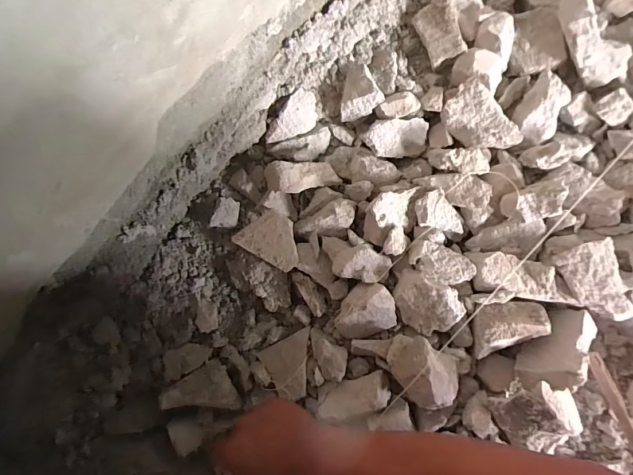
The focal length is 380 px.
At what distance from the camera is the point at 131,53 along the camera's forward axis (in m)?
0.26

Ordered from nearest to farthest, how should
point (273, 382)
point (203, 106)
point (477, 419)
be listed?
point (203, 106) < point (477, 419) < point (273, 382)

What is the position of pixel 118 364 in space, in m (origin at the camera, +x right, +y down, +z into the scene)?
(-0.269, 0.172, 0.516)

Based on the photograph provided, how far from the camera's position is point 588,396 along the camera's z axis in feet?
1.51

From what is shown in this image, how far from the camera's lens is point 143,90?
0.29 metres

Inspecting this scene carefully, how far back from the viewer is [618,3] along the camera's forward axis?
0.47 metres

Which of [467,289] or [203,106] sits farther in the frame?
[467,289]

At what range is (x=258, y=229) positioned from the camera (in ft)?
1.56

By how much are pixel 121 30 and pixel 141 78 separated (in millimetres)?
45

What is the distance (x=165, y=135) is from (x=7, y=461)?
17.42 inches

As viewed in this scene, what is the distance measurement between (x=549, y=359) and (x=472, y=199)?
0.647 ft

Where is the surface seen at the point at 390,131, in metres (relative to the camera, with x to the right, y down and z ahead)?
(0.091, -0.131, 0.470)

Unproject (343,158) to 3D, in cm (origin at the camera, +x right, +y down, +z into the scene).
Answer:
(3.5, -10.4, 50.0)

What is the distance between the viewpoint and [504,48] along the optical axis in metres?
0.46

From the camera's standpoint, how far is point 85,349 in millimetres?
464

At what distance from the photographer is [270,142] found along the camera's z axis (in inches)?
19.69

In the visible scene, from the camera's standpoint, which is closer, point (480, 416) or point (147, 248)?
point (480, 416)

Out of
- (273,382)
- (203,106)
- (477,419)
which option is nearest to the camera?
(203,106)

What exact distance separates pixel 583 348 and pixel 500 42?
1.185ft

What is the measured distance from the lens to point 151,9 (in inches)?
9.64

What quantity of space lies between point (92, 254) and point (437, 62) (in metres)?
0.46

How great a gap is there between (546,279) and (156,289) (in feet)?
1.55
